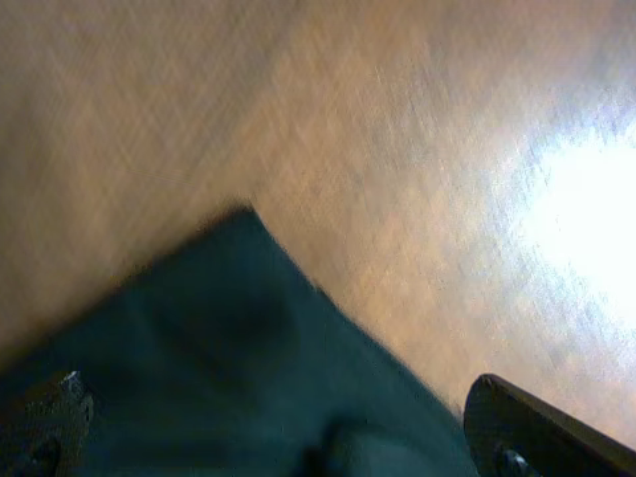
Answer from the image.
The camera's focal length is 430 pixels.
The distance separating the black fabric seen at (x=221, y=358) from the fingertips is 0.09 m.
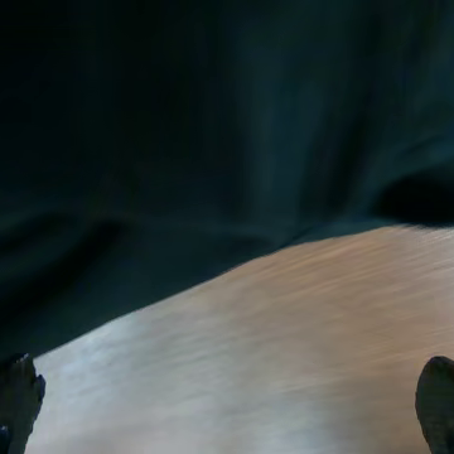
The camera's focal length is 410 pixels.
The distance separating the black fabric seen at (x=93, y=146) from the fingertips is 0.11 m.
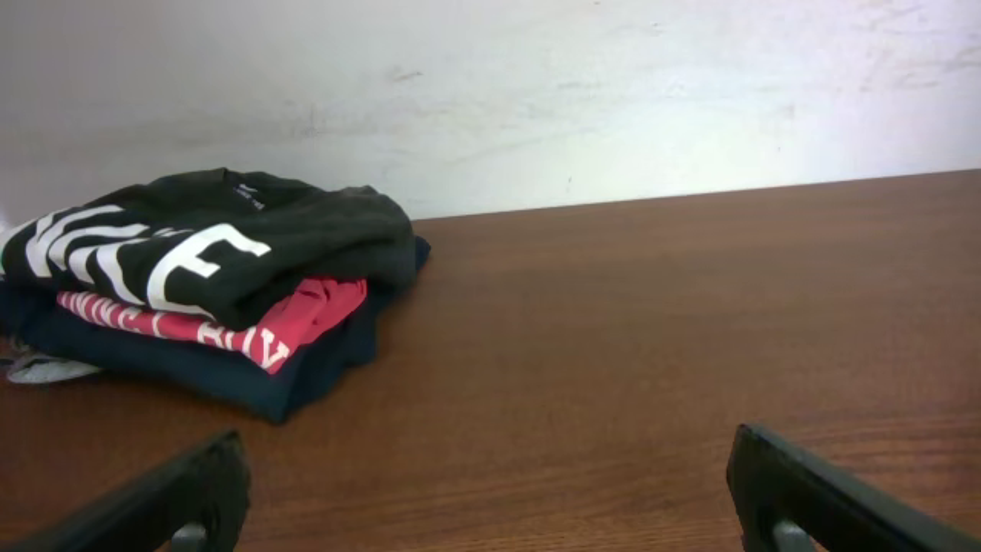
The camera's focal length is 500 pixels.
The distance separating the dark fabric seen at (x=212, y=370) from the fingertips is 0.30 m.
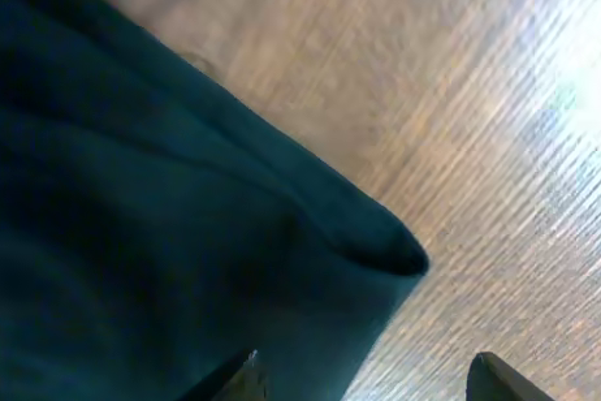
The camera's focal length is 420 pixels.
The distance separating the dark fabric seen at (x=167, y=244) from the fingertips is 0.09 m.
